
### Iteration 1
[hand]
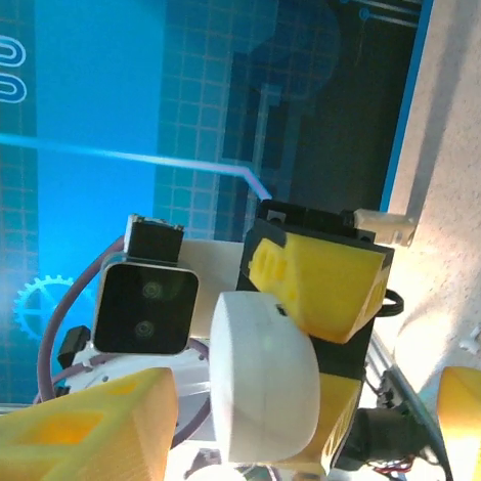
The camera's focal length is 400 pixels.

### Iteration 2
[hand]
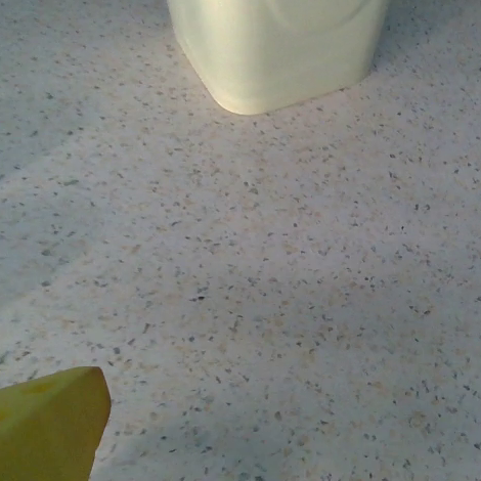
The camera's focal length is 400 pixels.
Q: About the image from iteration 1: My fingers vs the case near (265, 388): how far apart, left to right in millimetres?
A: left 10 millimetres
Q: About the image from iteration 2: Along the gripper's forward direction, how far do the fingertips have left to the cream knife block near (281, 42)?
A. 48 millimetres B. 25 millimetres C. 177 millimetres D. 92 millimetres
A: C
